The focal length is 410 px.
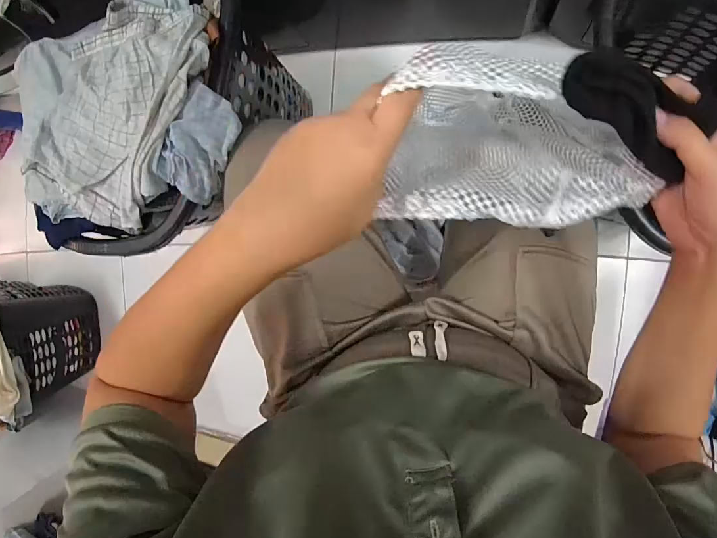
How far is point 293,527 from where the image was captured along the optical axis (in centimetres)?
17.7

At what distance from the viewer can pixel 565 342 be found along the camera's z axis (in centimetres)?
36.8

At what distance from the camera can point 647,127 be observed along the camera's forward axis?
0.530 feet

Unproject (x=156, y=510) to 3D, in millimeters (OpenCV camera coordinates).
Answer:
(-115, 125, 170)

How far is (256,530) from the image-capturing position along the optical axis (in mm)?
173

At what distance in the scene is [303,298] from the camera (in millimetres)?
393

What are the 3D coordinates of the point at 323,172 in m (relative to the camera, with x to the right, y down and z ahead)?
(-0.019, -0.050, 0.207)

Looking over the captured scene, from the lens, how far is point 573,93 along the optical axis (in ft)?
0.58

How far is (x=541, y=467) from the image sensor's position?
0.19 m

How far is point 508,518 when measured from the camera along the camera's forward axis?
0.554 feet

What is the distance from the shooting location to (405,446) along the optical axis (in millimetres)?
238

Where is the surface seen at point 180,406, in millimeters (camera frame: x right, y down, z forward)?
(-134, 97, 265)
